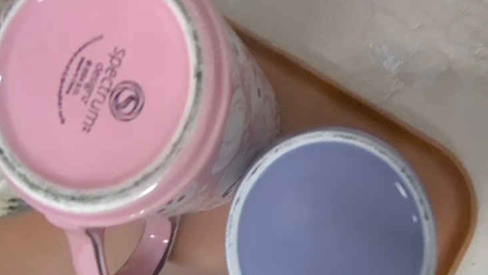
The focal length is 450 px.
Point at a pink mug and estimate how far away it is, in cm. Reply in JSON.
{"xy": [127, 96], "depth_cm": 14.3}
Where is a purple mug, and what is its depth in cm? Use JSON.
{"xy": [332, 232], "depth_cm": 15.9}
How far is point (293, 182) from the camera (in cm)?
16.1
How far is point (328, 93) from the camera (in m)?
0.249
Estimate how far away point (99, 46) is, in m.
0.145
